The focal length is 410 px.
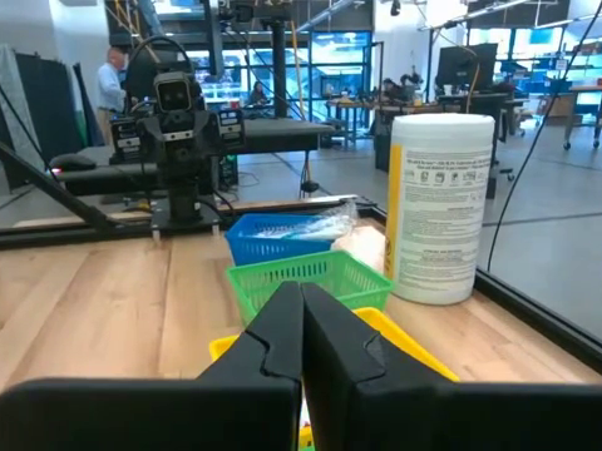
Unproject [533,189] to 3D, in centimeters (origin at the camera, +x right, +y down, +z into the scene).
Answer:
(230.7, -35.7, 423.9)

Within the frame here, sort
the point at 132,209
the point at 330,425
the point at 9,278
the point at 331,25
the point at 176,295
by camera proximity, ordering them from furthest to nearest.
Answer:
the point at 331,25 → the point at 132,209 → the point at 9,278 → the point at 176,295 → the point at 330,425

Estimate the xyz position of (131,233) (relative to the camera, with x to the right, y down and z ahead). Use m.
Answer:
(-0.308, 0.015, 0.709)

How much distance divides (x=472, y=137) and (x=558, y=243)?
2.915 metres

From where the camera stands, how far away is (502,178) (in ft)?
14.966

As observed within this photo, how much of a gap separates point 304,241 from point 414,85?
454.6 cm

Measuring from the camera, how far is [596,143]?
18.880ft

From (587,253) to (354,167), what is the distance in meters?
2.536

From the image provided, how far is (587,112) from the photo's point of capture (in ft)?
18.141

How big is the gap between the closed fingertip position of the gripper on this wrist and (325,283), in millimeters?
396

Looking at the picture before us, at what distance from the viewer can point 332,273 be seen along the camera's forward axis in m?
0.502

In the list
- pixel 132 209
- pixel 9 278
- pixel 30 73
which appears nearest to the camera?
pixel 9 278

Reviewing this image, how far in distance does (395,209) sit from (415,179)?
0.160 feet

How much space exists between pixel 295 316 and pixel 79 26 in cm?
540.6

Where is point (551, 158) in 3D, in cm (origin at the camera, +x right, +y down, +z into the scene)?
(320.5, -86.5, 548.9)

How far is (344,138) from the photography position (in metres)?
5.337

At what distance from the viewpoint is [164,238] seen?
71.1 cm

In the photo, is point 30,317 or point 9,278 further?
point 9,278

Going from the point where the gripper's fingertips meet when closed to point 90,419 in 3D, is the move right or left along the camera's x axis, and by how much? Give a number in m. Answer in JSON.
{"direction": "left", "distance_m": 0.019}

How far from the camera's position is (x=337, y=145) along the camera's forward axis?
550.3 centimetres

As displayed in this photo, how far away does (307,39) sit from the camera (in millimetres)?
4690

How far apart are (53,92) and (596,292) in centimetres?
512.1

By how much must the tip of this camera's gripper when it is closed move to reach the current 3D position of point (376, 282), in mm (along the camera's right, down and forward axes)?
(78, 42, 330)

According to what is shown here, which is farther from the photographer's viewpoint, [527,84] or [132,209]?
[527,84]

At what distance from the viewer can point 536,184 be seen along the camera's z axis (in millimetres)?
4399

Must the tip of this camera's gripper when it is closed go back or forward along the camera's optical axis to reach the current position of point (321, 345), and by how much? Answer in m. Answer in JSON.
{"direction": "back", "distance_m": 0.033}
